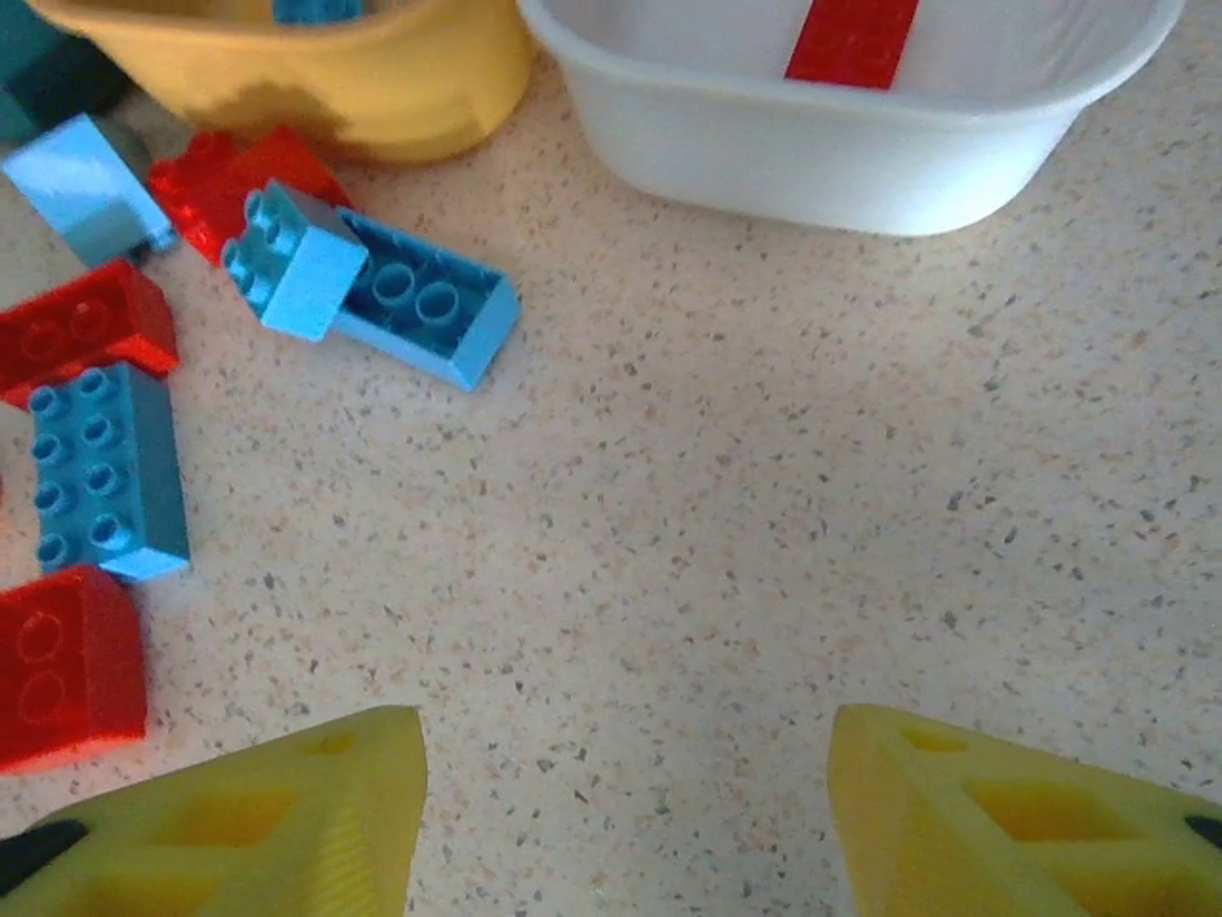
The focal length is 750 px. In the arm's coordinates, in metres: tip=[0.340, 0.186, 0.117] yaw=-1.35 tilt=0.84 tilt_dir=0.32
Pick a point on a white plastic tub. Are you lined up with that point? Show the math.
White plastic tub: at (860, 134)
Going straight down, the gripper lands at: (673, 751)
Gap right in the picture ≈ 0.053 m
Gap up in the picture ≈ 0.137 m
Picture right, in the arm's axes = (cos(yaw), sin(yaw)) = (cos(-1.35), sin(-1.35)) = (0.219, -0.976)
Picture up, in the arm's axes = (-sin(yaw), cos(yaw)) = (0.976, 0.219)
Move = gap right · picture right + gap up · picture up = 0.053 · (0.219, -0.976) + 0.137 · (0.976, 0.219) = (0.145, -0.022) m
New position = tip + move = (0.340, 0.186) + (0.145, -0.022) = (0.485, 0.164) m
Distance to move = √(0.145² + (-0.022)²) = 0.147 m
Lined up (within 0.02 m)? 0.147 ≥ 0.02, so no
